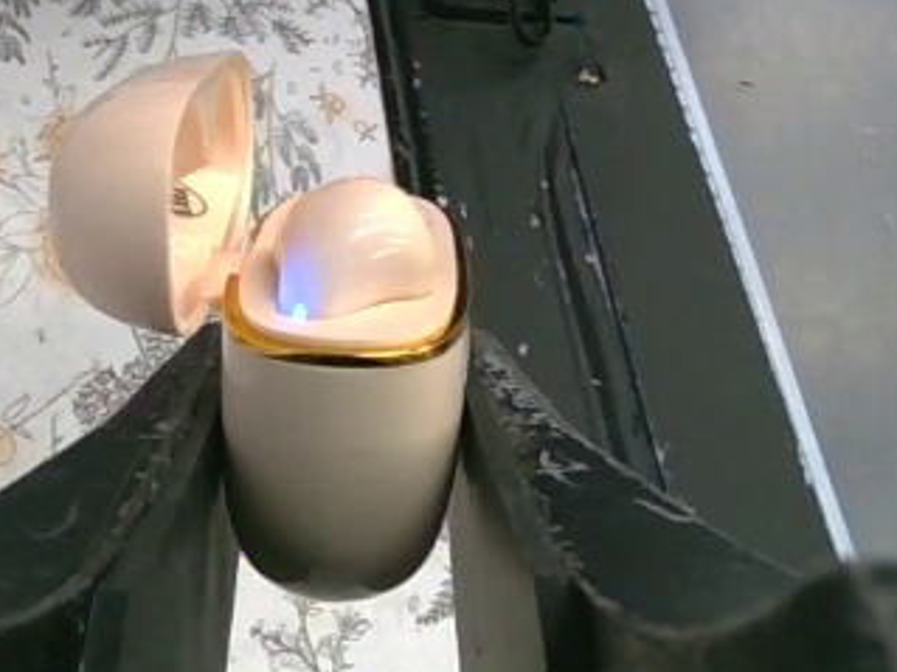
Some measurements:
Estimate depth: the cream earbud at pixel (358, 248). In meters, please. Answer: roughly 0.107 meters
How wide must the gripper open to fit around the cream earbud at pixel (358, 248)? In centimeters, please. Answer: roughly 1.4 centimeters
